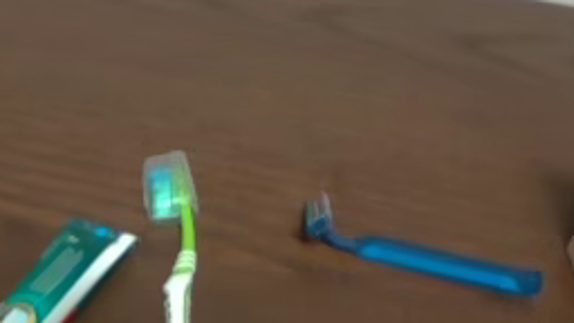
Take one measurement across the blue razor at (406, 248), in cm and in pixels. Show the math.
True span ≈ 10.9 cm
Endpoints: (306, 212), (534, 294)
Apparent span = √((534 − 306)² + (294 − 212)²) = 242 px
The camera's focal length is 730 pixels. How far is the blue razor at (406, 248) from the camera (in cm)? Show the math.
Distance = focal length × true span ÷ apparent span = 730 × 10.9 ÷ 242 = 32.9 cm
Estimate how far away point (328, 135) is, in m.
0.413
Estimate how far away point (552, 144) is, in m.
0.445
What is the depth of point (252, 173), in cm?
37.4
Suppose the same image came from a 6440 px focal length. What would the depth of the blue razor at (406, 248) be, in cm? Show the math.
Distance = focal length × true span ÷ apparent span = 6440 × 10.9 ÷ 242 = 290.1 cm
